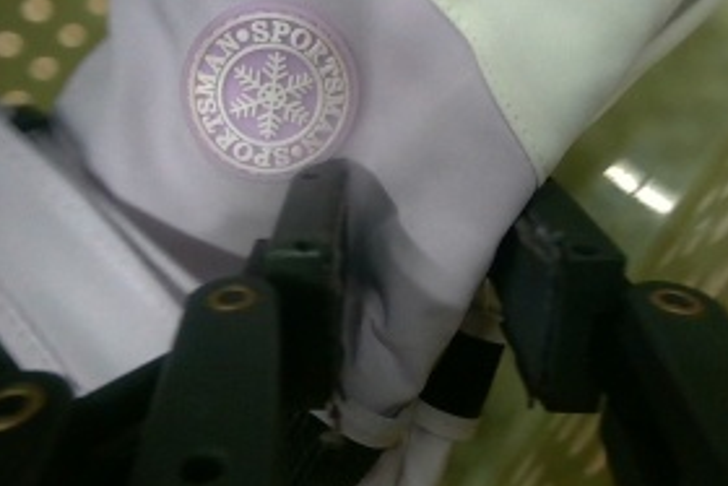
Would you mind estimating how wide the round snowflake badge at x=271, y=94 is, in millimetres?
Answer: 28 millimetres
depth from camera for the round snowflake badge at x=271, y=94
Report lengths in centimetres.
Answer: 9.4 centimetres
